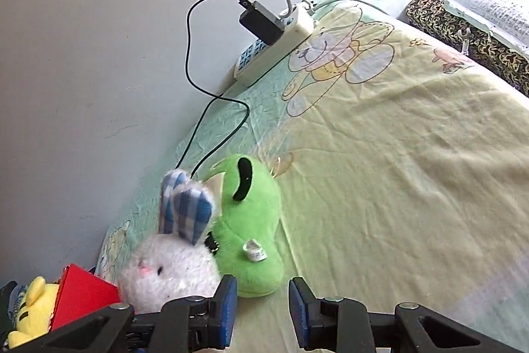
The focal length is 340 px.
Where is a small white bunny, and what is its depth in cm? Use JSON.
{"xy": [170, 266], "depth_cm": 22.9}
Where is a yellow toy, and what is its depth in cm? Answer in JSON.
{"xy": [37, 305], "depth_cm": 27.9}
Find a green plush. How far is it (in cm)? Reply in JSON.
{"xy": [250, 193], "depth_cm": 27.3}
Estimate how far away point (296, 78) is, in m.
0.460
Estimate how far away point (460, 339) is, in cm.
6.6
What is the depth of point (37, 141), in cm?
66.9
